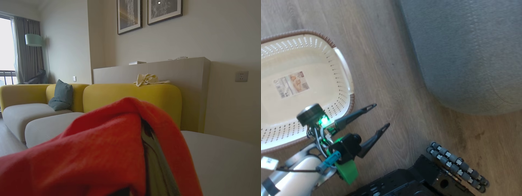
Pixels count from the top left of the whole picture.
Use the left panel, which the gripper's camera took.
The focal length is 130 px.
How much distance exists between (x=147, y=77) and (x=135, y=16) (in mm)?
1001

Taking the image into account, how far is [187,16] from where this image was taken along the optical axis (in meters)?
1.224

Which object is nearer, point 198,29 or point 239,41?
point 239,41

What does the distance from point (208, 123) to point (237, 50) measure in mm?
634

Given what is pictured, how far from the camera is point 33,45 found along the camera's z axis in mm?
2568

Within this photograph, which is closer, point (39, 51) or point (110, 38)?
point (110, 38)

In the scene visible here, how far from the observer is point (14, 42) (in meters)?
2.595

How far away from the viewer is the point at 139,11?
1.558 metres

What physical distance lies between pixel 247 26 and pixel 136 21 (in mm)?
1109

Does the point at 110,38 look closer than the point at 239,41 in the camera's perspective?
No

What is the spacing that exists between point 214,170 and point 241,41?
1.023m

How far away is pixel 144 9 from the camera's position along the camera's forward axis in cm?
152.7

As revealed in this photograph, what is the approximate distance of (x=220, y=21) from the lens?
3.454 feet

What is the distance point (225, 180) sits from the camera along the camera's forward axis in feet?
1.354

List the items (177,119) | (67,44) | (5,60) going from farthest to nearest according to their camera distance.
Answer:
(5,60) > (67,44) > (177,119)

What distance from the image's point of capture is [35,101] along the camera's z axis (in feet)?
7.001

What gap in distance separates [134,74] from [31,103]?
1.784m

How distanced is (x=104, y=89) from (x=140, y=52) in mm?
669

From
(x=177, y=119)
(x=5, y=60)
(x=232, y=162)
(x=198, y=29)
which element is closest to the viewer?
(x=232, y=162)

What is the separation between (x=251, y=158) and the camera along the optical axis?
516mm

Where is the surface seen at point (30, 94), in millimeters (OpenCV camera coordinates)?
(-1540, -61, 2105)

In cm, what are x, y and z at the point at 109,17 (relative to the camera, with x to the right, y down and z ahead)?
(-30.0, -113.6, 188.2)

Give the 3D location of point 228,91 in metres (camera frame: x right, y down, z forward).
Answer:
(0.798, -0.054, 1.047)
